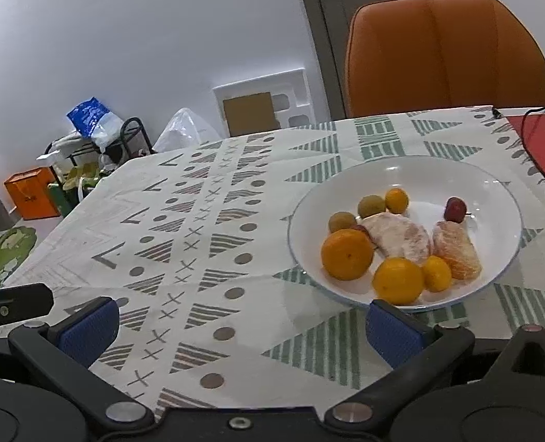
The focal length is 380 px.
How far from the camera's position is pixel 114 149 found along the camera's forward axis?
6.493 ft

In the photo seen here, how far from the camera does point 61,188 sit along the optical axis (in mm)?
2108

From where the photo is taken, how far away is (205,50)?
1712 millimetres

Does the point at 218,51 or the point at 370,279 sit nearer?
the point at 370,279

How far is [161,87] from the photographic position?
185.0 centimetres

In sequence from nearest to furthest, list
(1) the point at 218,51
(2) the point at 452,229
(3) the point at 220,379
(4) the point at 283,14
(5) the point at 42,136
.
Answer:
1. (3) the point at 220,379
2. (2) the point at 452,229
3. (4) the point at 283,14
4. (1) the point at 218,51
5. (5) the point at 42,136

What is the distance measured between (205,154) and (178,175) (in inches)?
2.56

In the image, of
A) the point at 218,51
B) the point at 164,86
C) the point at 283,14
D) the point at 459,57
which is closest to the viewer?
the point at 459,57

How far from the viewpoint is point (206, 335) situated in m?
0.311

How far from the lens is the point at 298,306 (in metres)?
0.313

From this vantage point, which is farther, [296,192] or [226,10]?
[226,10]

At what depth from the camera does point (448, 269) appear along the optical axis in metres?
0.271

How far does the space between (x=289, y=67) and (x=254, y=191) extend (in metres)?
1.402

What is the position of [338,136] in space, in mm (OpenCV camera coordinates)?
(98, -125, 555)

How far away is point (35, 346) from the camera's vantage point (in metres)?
0.070

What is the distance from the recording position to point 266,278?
35.2 centimetres

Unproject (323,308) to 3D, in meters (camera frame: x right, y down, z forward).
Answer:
(0.042, 0.070, 0.304)

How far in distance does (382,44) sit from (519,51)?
31.4cm

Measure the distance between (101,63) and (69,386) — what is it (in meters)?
2.151

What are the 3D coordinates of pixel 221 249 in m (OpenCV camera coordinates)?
(-0.053, 0.030, 0.400)

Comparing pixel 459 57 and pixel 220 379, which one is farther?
pixel 459 57

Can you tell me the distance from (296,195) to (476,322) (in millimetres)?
256

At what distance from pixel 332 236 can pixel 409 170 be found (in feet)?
0.448
